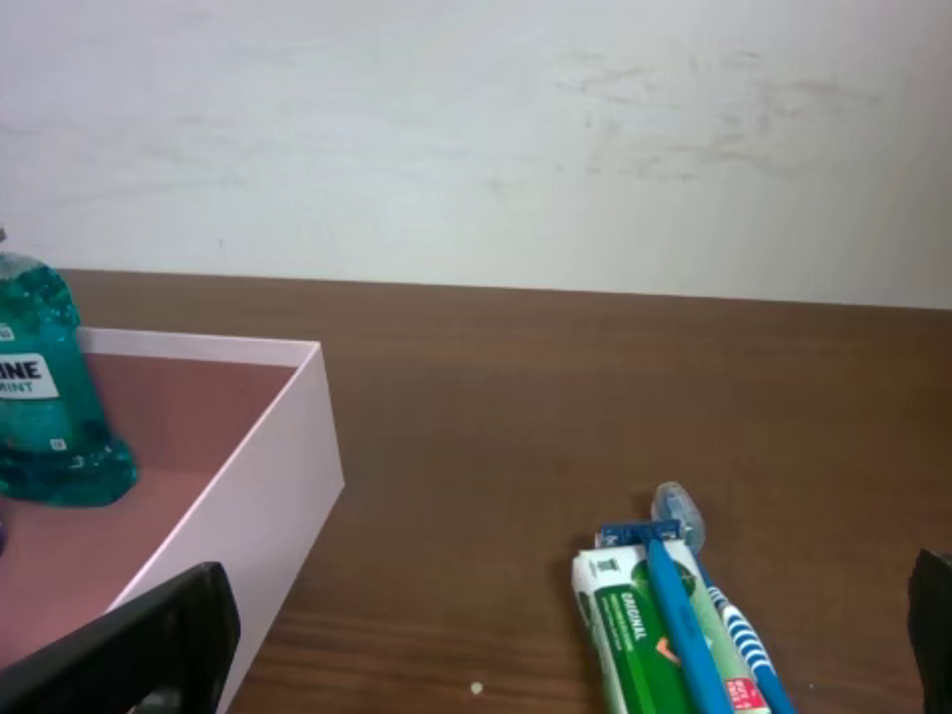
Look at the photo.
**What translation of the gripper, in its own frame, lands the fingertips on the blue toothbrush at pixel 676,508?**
6.4 cm to the right / 13.3 cm down / 19.5 cm forward

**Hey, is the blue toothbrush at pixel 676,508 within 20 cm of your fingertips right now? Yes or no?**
no

